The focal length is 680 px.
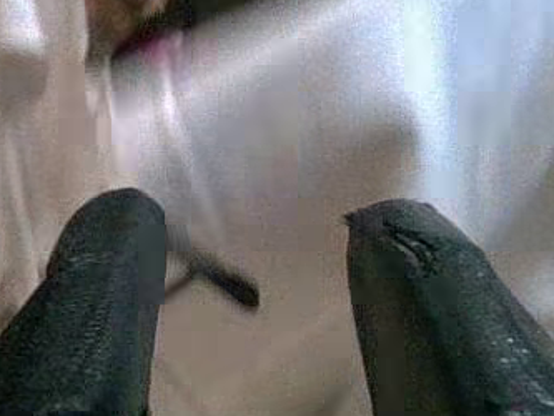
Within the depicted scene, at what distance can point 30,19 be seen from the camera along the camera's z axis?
0.564m

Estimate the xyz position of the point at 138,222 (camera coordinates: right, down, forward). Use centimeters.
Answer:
(-1.7, 0.2, 8.4)

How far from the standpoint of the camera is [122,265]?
73 mm

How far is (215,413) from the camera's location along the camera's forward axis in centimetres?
95.4

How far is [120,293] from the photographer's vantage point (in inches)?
2.71

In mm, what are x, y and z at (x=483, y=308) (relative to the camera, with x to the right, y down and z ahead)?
(20, 10, 71)

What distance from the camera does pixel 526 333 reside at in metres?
0.069

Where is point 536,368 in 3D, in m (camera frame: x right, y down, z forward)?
(0.023, 0.014, 0.065)

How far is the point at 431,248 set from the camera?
7.9 cm

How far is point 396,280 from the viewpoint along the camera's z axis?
80 mm

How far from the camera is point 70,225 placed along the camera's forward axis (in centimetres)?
8.5

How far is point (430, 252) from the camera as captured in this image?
79mm

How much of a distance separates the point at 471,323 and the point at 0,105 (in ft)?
2.243
